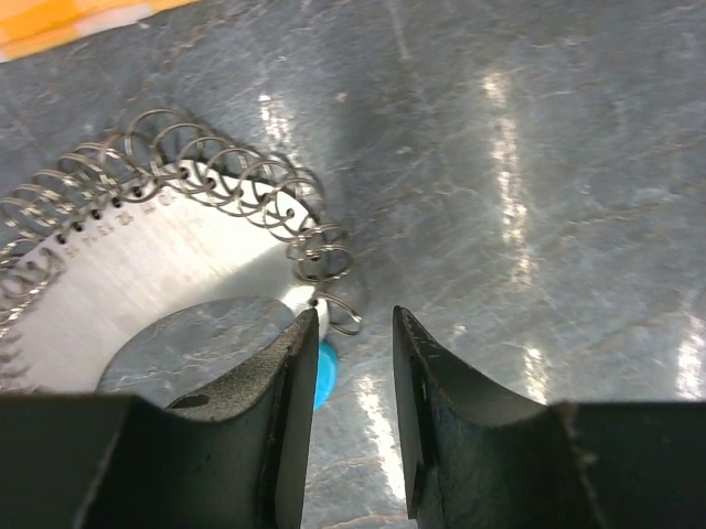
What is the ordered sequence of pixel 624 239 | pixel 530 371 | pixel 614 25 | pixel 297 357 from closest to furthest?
pixel 297 357 → pixel 614 25 → pixel 624 239 → pixel 530 371

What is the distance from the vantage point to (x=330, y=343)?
17.6 cm

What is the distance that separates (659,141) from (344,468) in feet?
0.607

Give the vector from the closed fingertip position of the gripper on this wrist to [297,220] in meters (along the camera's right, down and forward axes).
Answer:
(-0.020, -0.034, 0.004)

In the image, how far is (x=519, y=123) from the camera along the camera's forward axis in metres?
0.135

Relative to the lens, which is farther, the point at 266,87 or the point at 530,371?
the point at 530,371

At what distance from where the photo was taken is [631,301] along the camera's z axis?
16.0cm

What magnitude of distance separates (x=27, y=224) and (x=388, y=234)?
0.135m

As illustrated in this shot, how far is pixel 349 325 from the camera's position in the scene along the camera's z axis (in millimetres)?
171

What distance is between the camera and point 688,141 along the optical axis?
0.135 m

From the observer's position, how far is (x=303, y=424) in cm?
11.3

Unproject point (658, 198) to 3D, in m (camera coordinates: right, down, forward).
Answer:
(0.100, -0.022, 0.143)

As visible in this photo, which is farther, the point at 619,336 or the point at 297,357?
the point at 619,336

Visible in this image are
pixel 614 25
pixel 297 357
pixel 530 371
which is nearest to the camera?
pixel 297 357

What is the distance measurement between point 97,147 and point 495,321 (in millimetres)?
156

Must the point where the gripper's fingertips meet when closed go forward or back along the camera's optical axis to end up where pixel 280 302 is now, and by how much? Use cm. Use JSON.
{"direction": "forward", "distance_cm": 1.9}

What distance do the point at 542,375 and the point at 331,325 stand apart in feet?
0.291

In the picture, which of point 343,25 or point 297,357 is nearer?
point 297,357

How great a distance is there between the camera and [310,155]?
0.471ft

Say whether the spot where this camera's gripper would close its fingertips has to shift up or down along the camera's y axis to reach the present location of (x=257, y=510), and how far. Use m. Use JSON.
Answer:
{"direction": "down", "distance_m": 0.021}

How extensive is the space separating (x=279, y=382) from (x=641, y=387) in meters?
0.162

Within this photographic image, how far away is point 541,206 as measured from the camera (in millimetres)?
146

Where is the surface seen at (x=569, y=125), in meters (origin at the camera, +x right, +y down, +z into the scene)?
(0.066, -0.044, 0.135)

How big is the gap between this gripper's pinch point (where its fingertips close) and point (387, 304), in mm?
22

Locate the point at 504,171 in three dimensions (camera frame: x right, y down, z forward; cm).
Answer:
(4.8, -3.1, 14.2)

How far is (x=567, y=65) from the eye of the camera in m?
0.127

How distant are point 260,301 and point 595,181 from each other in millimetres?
126
